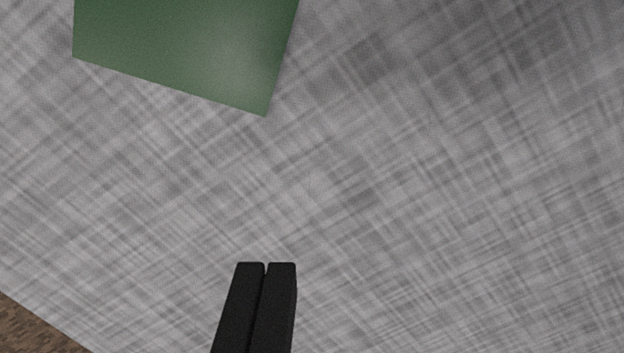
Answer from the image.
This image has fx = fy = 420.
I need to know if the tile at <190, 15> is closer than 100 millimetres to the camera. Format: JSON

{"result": false}

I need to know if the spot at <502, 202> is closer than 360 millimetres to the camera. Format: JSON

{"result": true}

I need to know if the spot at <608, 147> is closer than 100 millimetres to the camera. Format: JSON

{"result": false}

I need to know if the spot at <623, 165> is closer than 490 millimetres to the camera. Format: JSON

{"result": true}

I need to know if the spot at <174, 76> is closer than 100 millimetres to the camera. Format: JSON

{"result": false}

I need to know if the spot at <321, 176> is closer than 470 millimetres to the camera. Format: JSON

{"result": true}

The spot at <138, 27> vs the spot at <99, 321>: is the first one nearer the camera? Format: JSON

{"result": true}

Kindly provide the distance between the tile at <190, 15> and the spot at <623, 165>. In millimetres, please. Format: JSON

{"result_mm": 256}

